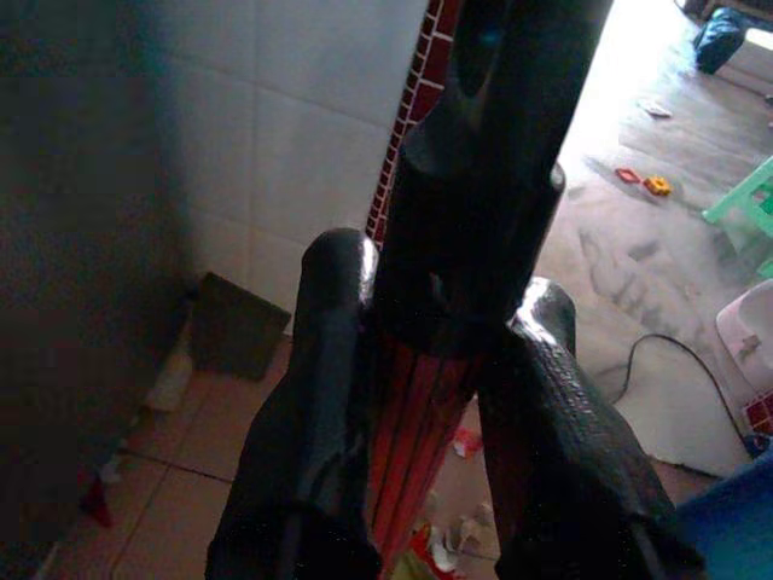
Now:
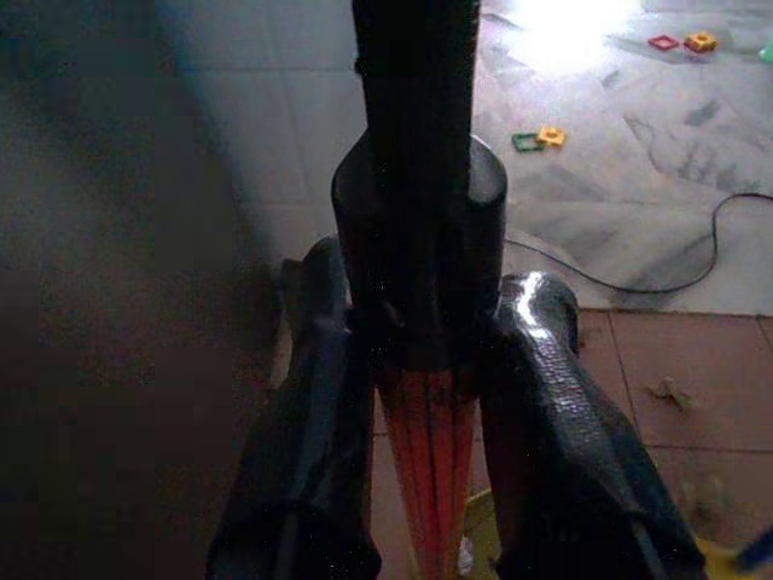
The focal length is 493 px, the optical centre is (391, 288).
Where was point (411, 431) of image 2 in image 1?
on the gripper
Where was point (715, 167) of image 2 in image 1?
[644, 303]
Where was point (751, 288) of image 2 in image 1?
[650, 428]
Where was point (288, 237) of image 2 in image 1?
[217, 250]
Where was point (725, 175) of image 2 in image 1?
[650, 313]
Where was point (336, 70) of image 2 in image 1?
[306, 101]
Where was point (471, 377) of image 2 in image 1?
on the gripper
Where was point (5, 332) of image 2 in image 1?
out of view
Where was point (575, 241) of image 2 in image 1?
hidden
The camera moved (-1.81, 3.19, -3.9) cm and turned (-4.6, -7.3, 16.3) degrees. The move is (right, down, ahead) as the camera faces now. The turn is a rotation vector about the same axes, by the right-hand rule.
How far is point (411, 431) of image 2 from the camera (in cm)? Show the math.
Same point in image 1: it moves with the camera, so can't triangulate
Estimated depth ≈ 10.3 cm
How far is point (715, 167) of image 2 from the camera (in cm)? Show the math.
Same point in image 1: (644, 303)
Lens distortion: small
With the camera's turn undone = (644, 303) rotated by (4.6, 7.3, -16.3) degrees = (718, 176)
Disparity in y = 176 - 167 = 9 px, too small to triangulate
Estimated depth ≈ 118.5 cm
